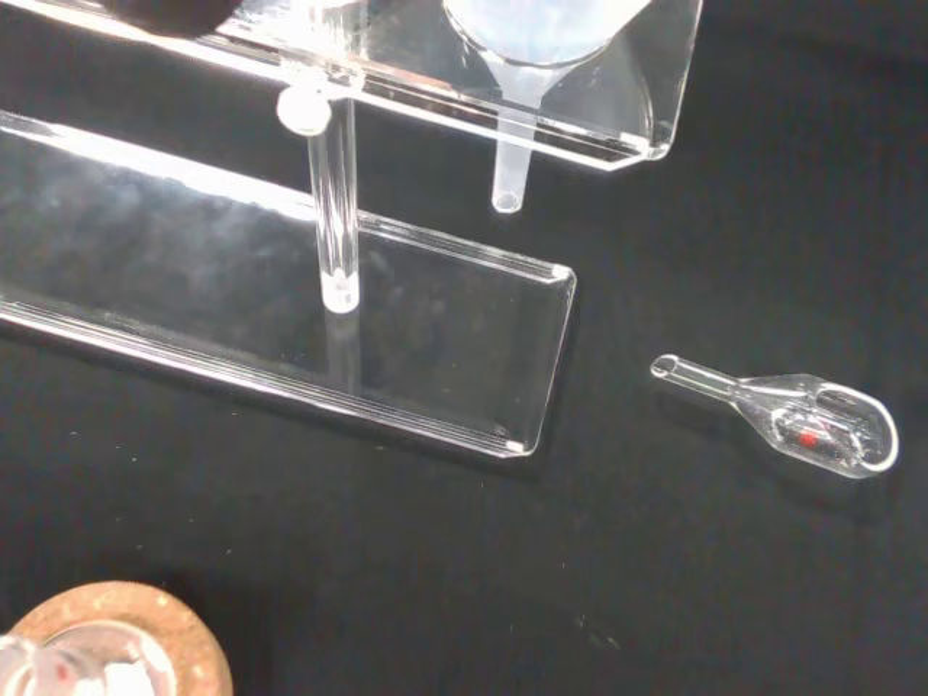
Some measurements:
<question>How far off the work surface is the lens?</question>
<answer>about 351 millimetres</answer>
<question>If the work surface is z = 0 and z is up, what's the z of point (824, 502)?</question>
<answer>about 0 millimetres</answer>
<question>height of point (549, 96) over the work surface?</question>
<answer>about 186 millimetres</answer>
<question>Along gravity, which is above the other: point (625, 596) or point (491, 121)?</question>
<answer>point (491, 121)</answer>
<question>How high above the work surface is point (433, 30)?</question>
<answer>about 186 millimetres</answer>
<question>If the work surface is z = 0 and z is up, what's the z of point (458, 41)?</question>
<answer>about 186 millimetres</answer>
